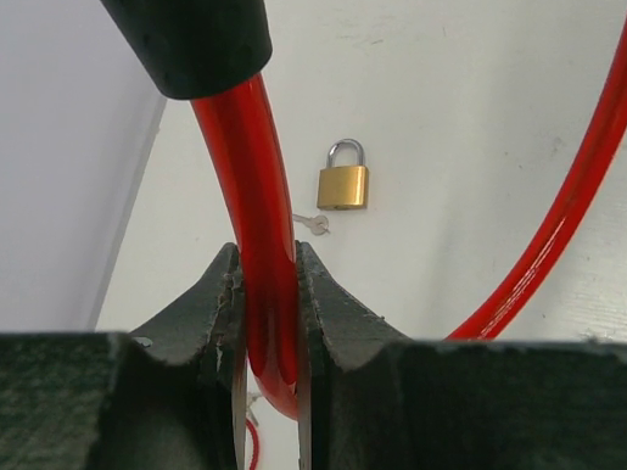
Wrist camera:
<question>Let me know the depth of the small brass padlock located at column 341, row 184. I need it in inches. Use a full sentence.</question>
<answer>Seen from the camera, the small brass padlock located at column 341, row 184 lies at a depth of 18 in.</answer>
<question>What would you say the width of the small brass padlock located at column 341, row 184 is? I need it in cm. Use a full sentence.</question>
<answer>A grasp on the small brass padlock located at column 341, row 184 requires a jaw opening of about 5 cm.</answer>
